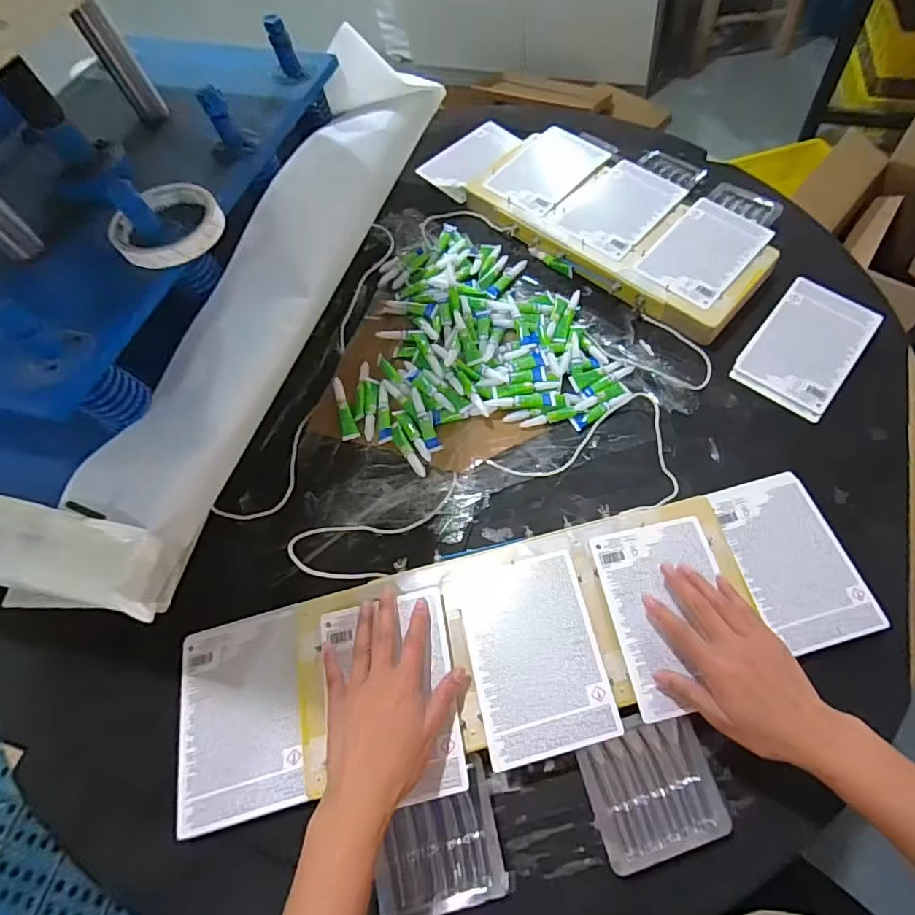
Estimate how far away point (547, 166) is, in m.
0.783
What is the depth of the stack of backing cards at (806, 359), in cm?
66.0
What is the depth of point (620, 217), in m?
0.738
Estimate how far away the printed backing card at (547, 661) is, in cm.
48.2
